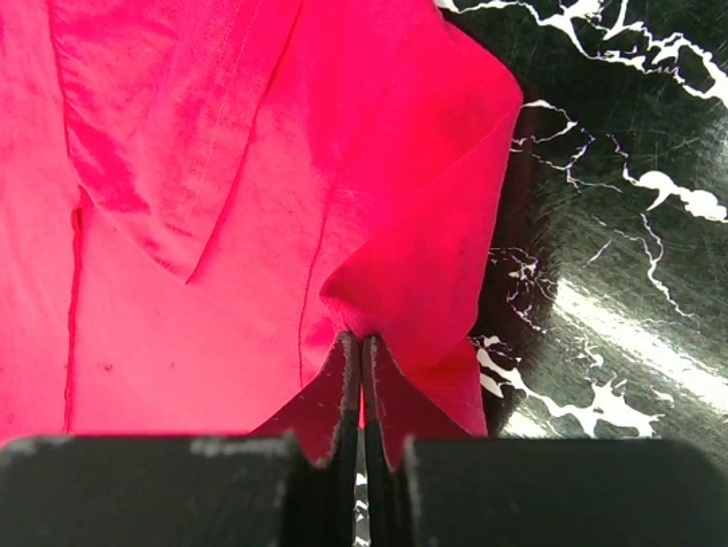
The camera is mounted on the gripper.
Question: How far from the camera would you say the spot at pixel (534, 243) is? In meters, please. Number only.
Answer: 0.207

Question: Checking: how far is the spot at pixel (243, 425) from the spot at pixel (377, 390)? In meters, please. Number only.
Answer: 0.280

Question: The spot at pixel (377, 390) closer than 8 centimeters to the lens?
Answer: nope

